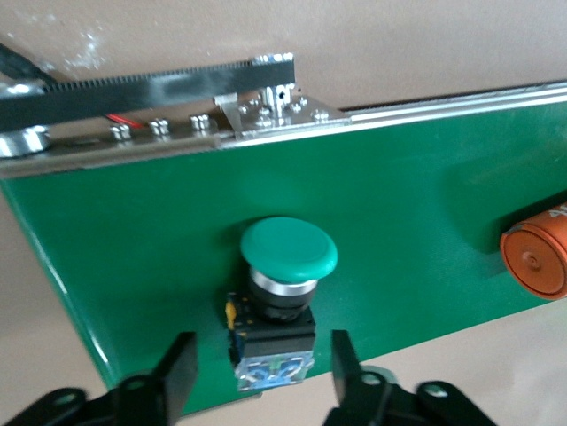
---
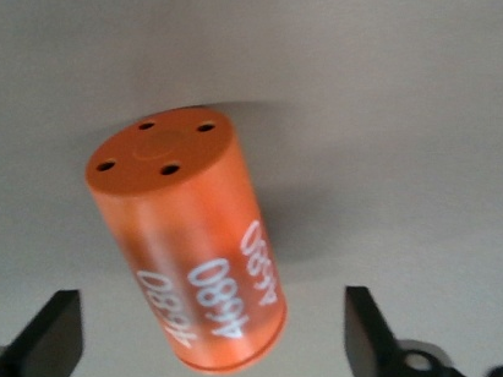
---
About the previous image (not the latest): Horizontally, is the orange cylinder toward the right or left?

right

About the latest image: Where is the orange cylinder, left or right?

left

